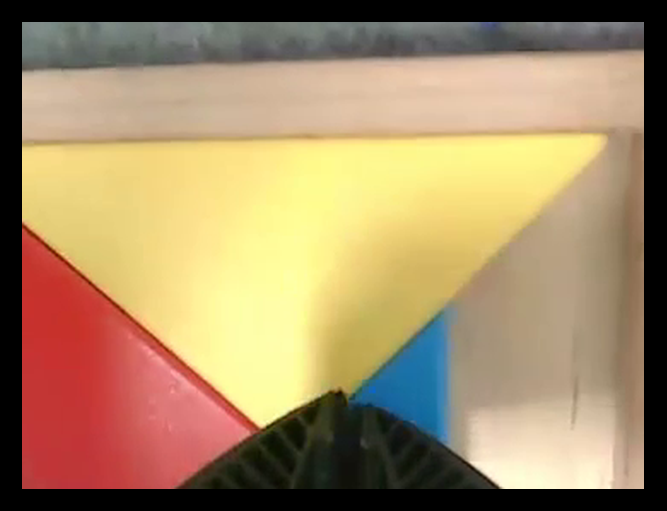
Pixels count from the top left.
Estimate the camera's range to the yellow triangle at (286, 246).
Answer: roughly 4.9 inches
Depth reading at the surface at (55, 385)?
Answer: roughly 5.4 inches
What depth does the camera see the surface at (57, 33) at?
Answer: roughly 4.9 inches
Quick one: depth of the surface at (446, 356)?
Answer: roughly 4.9 inches
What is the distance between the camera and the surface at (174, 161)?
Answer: roughly 4.8 inches
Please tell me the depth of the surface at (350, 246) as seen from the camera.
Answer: roughly 4.8 inches
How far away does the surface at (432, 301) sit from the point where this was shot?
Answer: roughly 4.8 inches
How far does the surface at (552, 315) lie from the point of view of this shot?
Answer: roughly 4.7 inches
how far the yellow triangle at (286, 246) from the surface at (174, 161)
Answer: roughly 0.8 inches
